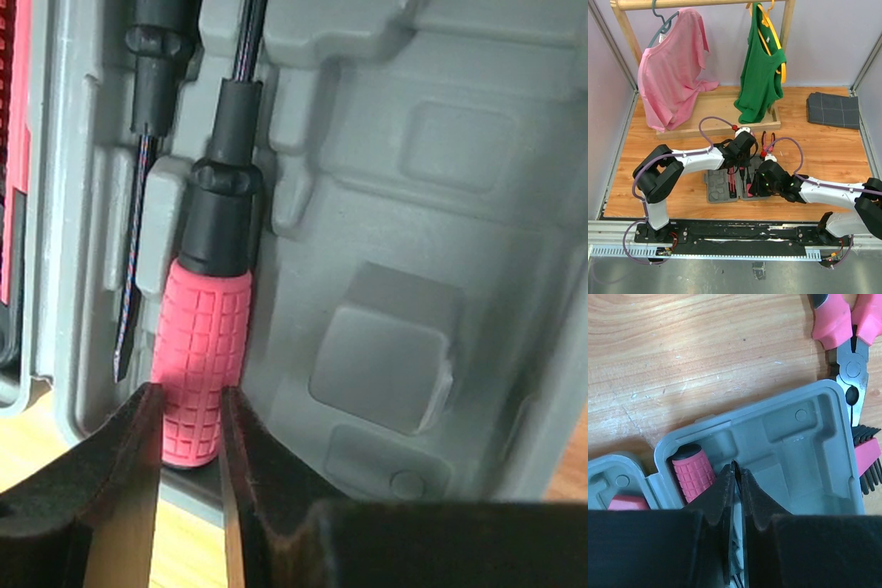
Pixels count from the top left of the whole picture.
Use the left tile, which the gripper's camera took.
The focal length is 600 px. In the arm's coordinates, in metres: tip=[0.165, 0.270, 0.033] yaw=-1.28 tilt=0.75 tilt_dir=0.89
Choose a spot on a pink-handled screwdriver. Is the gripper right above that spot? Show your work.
Pink-handled screwdriver: at (196, 357)
Spot straight below the gripper: (191, 400)
Offset right in the picture ≈ 0.006 m
Offset up in the picture ≈ 0.015 m
Picture right, in the arm's axes = (cos(yaw), sin(yaw)) = (cos(-1.28), sin(-1.28)) = (0.287, -0.958)
Picture up, in the arm's axes = (-sin(yaw), cos(yaw)) = (0.958, 0.287)
Move = offset right × picture right + offset up × picture up = 0.006 × (0.287, -0.958) + 0.015 × (0.958, 0.287) = (0.016, -0.001) m
Goal = tip + move = (0.165, 0.270) + (0.016, -0.001) = (0.181, 0.269) m
Length of the move = √(0.016² + (-0.001)²) = 0.016 m
Lined up (within 0.02 m)? 0.016 < 0.02, so yes
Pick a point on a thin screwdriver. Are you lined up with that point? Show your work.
Thin screwdriver: at (133, 250)
Spot straight below the gripper: (191, 400)
Offset right in the picture ≈ -0.015 m
Offset up in the picture ≈ 0.038 m
Picture right, in the arm's axes = (cos(yaw), sin(yaw)) = (cos(-1.28), sin(-1.28)) = (0.287, -0.958)
Picture up, in the arm's axes = (-sin(yaw), cos(yaw)) = (0.958, 0.287)
Move = offset right × picture right + offset up × picture up = -0.015 × (0.287, -0.958) + 0.038 × (0.958, 0.287) = (0.032, 0.025) m
Goal = tip + move = (0.165, 0.270) + (0.032, 0.025) = (0.197, 0.295) m
Length of the move = √(0.032² + 0.025²) = 0.041 m
Lined up (within 0.02 m)? 0.041 ≥ 0.02, so no
